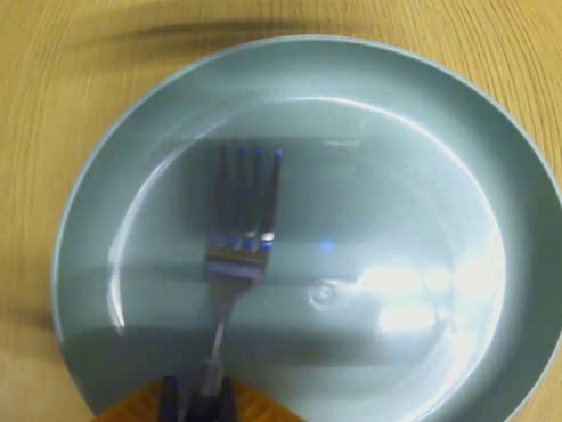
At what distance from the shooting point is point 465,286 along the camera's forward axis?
0.147 meters

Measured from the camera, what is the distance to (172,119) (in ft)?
0.468

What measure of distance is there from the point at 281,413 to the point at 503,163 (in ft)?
0.461

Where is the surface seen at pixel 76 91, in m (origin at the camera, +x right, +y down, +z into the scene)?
(-0.103, -0.076, 0.167)

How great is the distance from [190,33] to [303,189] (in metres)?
0.110

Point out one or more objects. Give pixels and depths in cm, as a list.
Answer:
- metal fork (237, 241): 14.9 cm
- pale green plate (488, 156): 14.2 cm

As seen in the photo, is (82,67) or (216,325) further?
(82,67)

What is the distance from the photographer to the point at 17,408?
0.478 feet

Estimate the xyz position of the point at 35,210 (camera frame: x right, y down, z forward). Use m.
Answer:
(-0.122, -0.002, 0.159)

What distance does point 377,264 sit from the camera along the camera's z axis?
0.150 m

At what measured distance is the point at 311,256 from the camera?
0.494 ft

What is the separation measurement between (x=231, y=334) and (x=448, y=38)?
201mm

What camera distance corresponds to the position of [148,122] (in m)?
0.137

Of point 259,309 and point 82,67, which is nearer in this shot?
point 259,309

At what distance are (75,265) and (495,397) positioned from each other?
195mm

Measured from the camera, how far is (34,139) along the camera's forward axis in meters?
0.164

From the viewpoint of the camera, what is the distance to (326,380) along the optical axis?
0.144 metres
